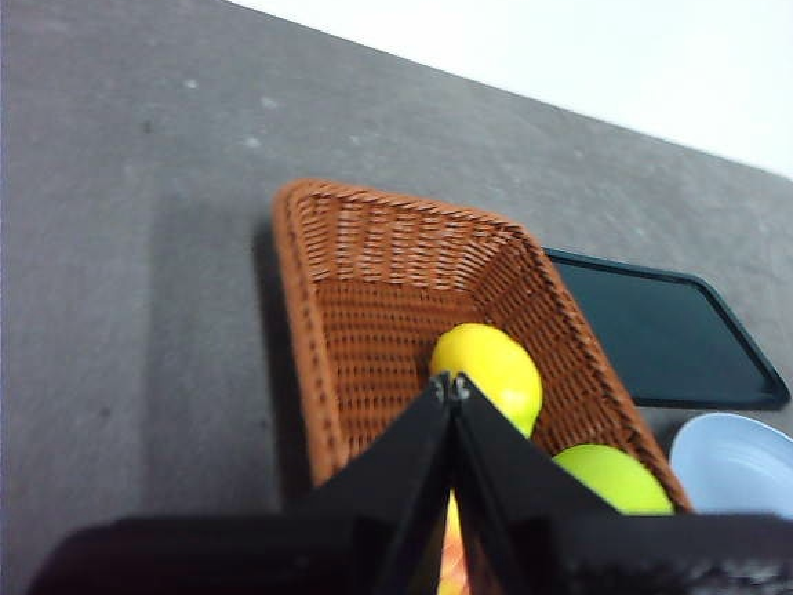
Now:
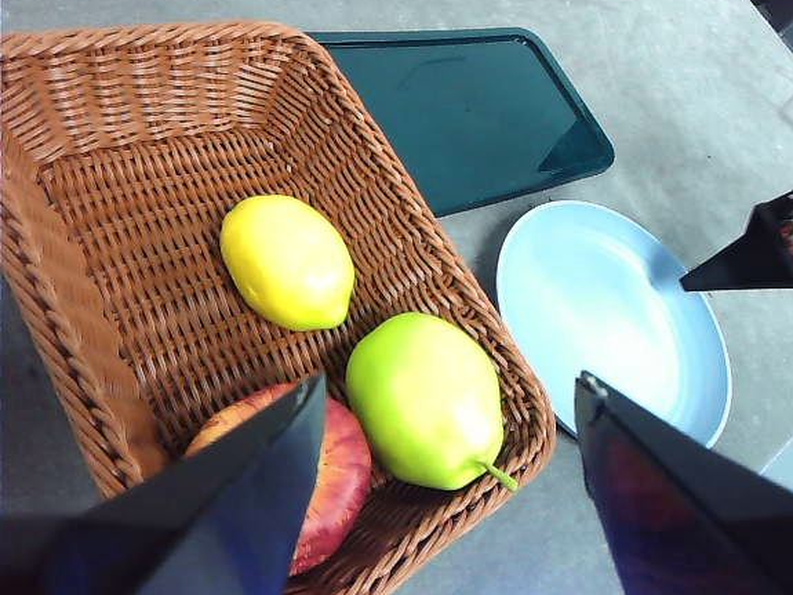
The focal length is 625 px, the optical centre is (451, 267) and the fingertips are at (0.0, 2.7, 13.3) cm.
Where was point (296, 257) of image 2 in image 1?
[498, 370]
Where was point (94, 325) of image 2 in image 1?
[334, 385]
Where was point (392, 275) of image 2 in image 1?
[570, 426]
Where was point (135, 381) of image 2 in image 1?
[344, 448]
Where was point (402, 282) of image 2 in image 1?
[579, 433]
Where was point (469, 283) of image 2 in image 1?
[648, 440]
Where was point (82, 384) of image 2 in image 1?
[326, 407]
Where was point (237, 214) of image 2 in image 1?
[451, 334]
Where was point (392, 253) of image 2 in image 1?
[572, 406]
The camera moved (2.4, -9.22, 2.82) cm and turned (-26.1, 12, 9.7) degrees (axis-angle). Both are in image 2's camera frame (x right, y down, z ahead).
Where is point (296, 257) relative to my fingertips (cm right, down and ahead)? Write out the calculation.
Match in image 1: (498, 370)
Lens distortion: small
Corrected for the turn = (498, 370) rotated by (26.1, -12, -9.7) degrees = (356, 81)
Disparity in y = 81 - 257 = -176 px
Pixels from centre = 81 - 267 = -186 px
Depth = (focal length * move down - pixels from centre * move ahead) / disparity = (625 * (-9.22) - (-186) * 2.82) / (-176) = (-5762.5 - (-524.52)) / (-176) = -5237.98 / (-176) = 29.8 cm
Right of the camera = (x - centre x) * depth / focal length = (296 - 451) * 29.8 / 625 = -7.4 cm
Down from the camera = (y - centre y) * depth / focal length = (257 - 267) * 29.8 / 625 = -0.5 cm
Offset = (right, down, depth) - fingertips = (-7.4, -0.5, 29.8) - (0.0, 2.7, 13.3) = (-7.4, -3.2, 16.5) cm
Between the fingers? no
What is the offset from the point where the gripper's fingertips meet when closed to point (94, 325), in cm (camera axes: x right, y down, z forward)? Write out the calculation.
Match in image 1: (334, 385)
Lens distortion: small
Corrected for the turn = (334, 385) rotated by (26.1, -12, -9.7) degrees = (185, 125)
Disparity in y = 125 - 325 = -200 px
Pixels from centre = 125 - 267 = -142 px
Depth = (focal length * move down - pixels from centre * move ahead) / disparity = (625 * (-9.22) - (-142) * 2.82) / (-200) = (-5762.5 - (-400.44)) / (-200) = -5362.06 / (-200) = 26.8 cm
Right of the camera = (x - centre x) * depth / focal length = (94 - 451) * 26.8 / 625 = -15.3 cm
Down from the camera = (y - centre y) * depth / focal length = (325 - 267) * 26.8 / 625 = 2.5 cm
Offset = (right, down, depth) - fingertips = (-15.3, 2.5, 26.8) - (0.0, 2.7, 13.3) = (-15.3, -0.2, 13.5) cm
Between the fingers? no
